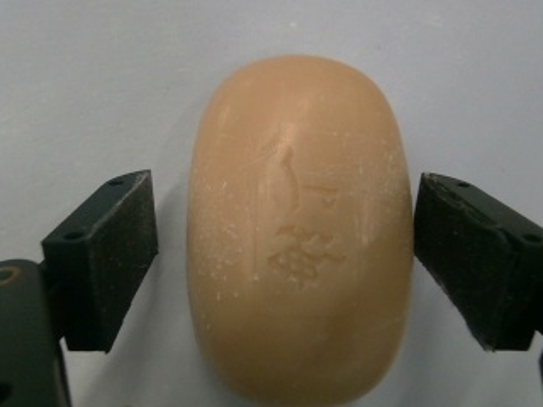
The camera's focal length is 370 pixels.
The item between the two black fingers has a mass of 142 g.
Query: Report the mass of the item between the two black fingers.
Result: Its mass is 142 g.
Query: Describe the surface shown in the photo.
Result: A plain, light grey surface
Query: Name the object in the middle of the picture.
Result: A bar of soap
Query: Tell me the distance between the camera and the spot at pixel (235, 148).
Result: That's 9.3 centimeters.
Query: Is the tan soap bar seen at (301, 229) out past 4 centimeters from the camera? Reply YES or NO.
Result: YES.
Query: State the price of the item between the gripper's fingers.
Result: I can't tell its price from the photo.
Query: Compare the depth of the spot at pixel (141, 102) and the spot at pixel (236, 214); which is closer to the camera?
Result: The spot at pixel (236, 214), I think.
